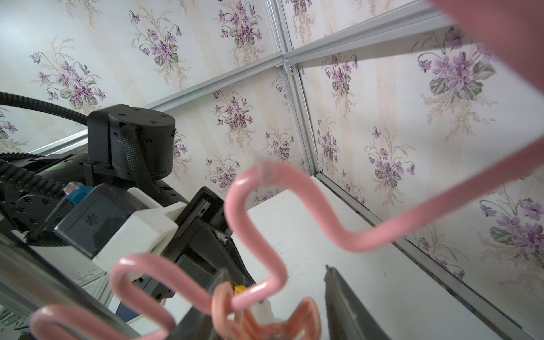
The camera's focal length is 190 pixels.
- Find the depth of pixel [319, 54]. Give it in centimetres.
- Approx. 42 centimetres.
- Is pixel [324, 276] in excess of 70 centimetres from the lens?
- No.
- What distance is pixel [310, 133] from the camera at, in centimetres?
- Approx. 69 centimetres.
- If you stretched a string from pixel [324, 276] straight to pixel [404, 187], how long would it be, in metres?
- Approx. 0.24 metres.
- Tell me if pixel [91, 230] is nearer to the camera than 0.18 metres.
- Yes.
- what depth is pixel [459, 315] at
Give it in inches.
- Approx. 11 inches.
